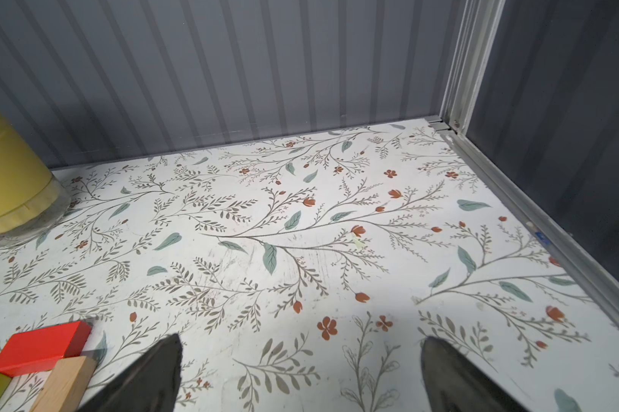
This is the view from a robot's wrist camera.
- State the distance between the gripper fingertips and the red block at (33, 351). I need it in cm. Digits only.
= 25.7
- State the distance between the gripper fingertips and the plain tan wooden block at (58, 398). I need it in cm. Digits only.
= 21.2
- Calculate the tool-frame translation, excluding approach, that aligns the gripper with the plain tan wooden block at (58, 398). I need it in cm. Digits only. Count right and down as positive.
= -17.7, 10.8
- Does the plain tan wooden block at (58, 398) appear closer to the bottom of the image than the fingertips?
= yes
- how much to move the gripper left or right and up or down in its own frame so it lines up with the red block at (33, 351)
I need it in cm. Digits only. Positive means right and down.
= -22.4, 10.4
